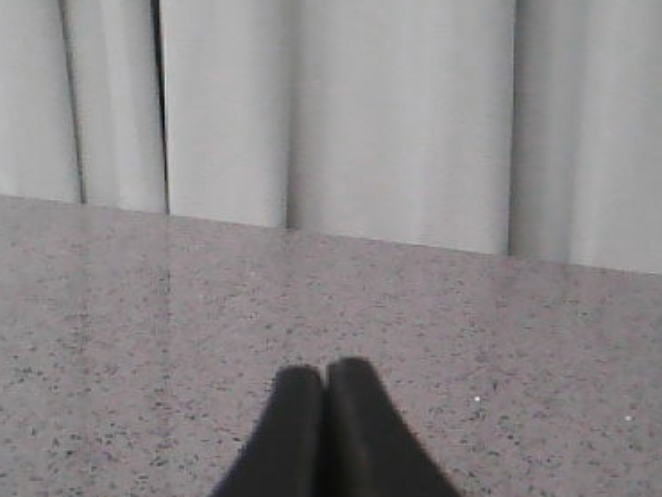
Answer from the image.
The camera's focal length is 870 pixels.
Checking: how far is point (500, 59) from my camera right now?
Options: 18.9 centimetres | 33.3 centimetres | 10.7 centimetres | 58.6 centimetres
58.6 centimetres

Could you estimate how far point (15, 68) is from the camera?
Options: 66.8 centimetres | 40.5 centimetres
66.8 centimetres

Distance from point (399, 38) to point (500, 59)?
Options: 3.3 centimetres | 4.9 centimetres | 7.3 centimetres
7.3 centimetres

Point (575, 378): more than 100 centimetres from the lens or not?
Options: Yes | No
No

